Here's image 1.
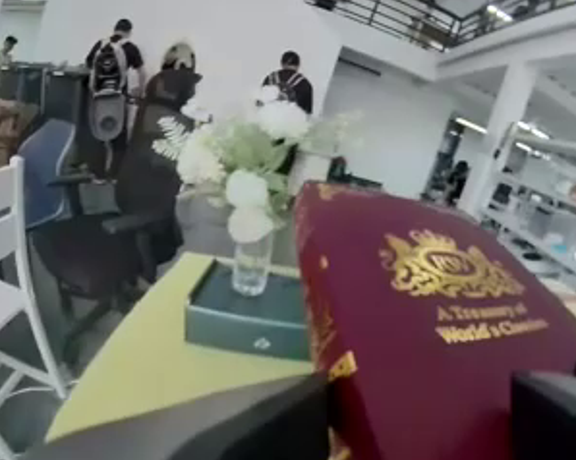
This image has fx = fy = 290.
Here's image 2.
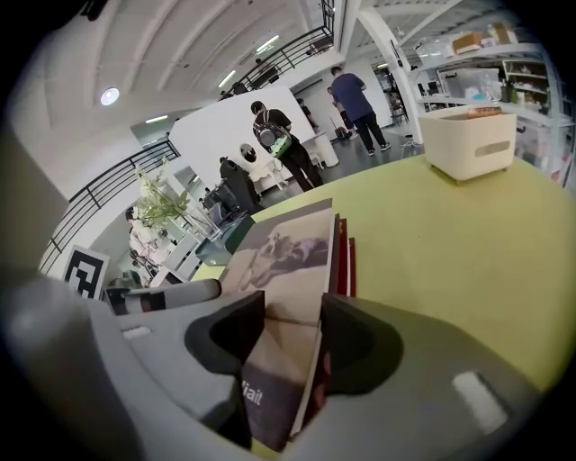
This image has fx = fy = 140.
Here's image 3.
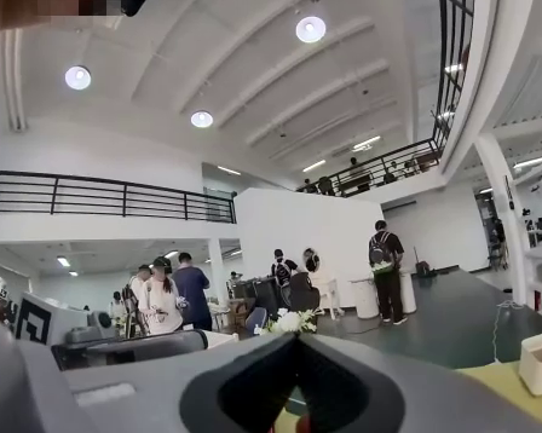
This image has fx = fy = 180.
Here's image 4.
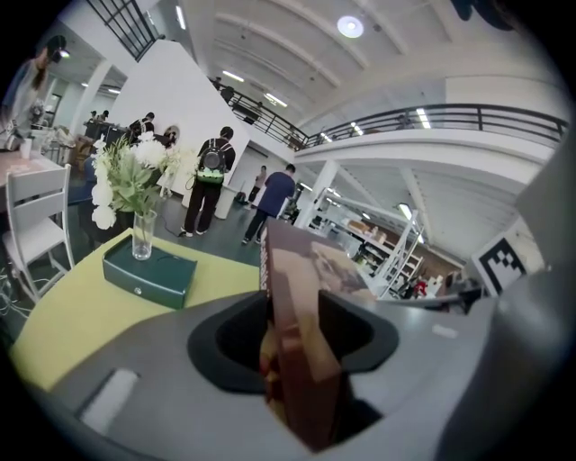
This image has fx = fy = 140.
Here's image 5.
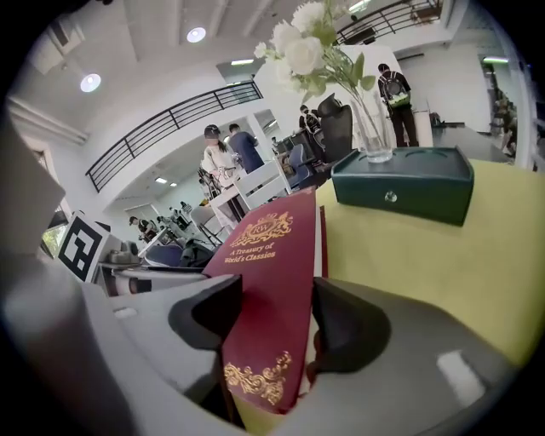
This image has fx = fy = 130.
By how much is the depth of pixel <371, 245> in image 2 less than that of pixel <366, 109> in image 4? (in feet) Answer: 12.5 ft
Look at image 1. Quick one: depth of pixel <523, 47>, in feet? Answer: 6.6 ft
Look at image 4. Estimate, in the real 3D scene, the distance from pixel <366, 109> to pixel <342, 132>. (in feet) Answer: 7.6 ft
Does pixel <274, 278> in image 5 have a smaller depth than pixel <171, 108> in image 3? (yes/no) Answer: yes
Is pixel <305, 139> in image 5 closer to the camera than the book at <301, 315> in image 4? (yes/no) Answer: no
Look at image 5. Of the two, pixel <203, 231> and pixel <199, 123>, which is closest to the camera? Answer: pixel <203, 231>
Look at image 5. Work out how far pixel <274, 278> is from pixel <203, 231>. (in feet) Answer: 5.6 ft
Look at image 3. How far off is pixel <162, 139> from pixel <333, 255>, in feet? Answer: 17.9 ft
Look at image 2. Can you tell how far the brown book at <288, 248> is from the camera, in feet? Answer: 0.4 ft
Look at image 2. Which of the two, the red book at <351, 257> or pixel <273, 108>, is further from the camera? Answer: pixel <273, 108>
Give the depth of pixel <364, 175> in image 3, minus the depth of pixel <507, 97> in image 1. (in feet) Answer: 9.1 ft
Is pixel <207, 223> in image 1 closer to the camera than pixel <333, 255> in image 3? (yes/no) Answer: yes
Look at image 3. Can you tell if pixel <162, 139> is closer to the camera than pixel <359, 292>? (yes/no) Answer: no
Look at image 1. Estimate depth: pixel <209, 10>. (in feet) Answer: 9.9 ft
